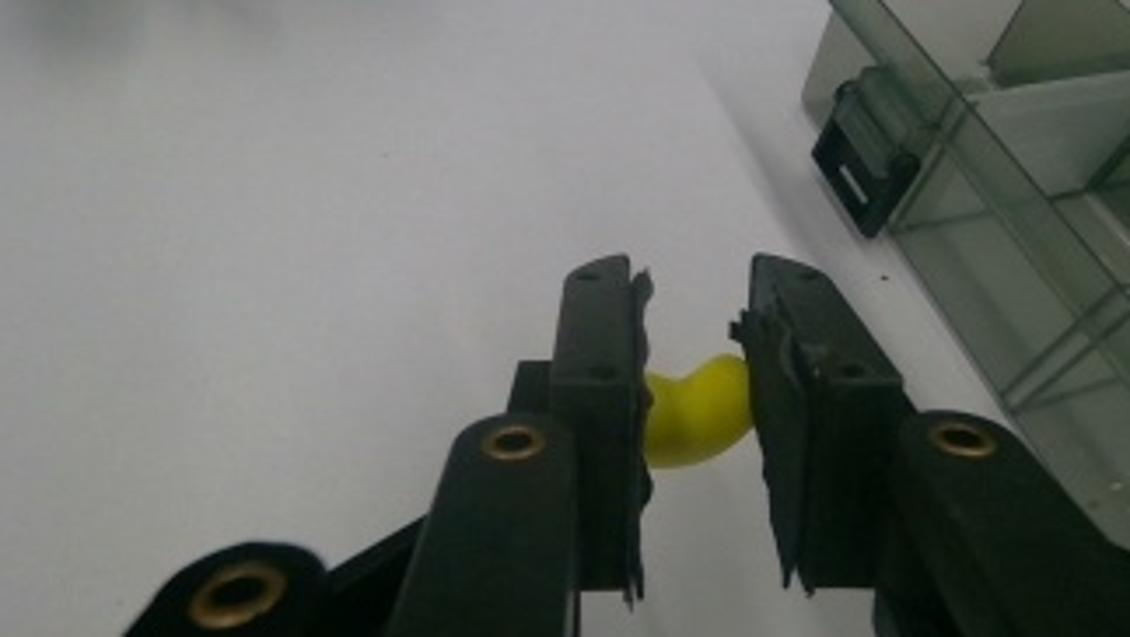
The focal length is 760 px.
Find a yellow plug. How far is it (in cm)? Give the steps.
Location: (701, 418)
Opposite edges: (692, 371), (700, 458)
Span in pixels = √((700 − 692)² + (458 − 371)²) = 87 px
Actual span ≈ 1.0 cm
Distance = focal length × actual span ÷ span in pixels = 760 × 1.0 ÷ 87 = 8.7 cm
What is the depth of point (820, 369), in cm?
7.4
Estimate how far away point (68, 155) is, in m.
0.169
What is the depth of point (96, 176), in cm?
16.7
